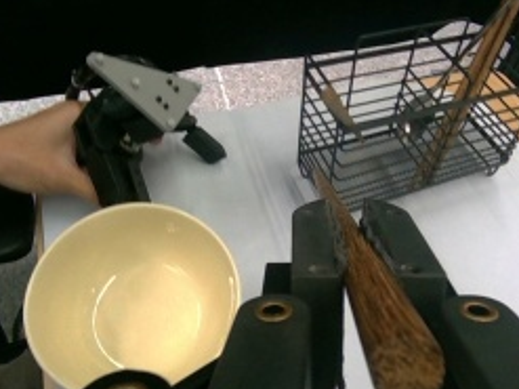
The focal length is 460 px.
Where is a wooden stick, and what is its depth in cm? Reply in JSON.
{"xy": [400, 347], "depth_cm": 6.5}
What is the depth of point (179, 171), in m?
0.45
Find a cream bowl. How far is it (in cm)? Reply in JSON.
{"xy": [135, 289], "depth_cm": 32.0}
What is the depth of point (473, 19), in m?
1.52
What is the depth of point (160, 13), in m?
1.09
